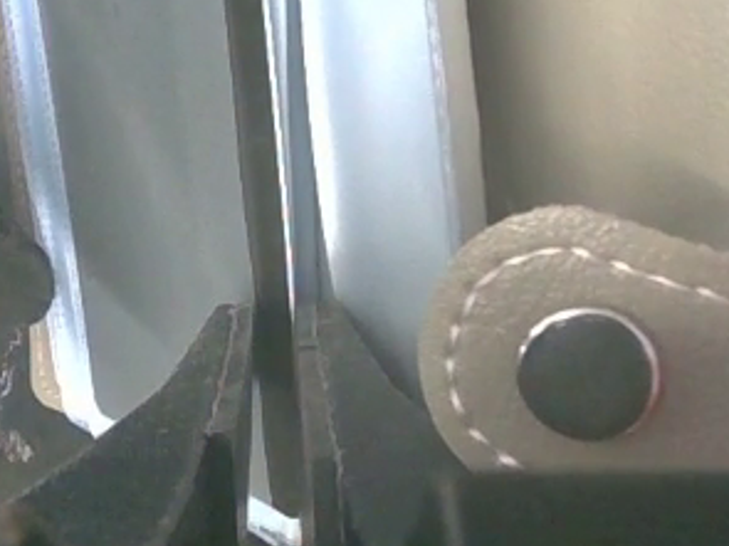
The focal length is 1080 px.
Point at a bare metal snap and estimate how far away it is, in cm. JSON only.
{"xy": [586, 374], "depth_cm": 9.5}
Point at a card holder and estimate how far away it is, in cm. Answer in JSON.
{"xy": [626, 58], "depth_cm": 10.9}
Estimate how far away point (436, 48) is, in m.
0.12
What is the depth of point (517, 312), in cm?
9.8
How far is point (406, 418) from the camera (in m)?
0.10
